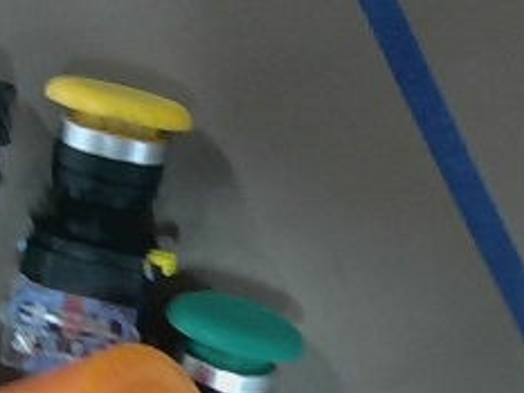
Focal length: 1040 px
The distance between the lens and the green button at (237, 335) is 0.27 m.
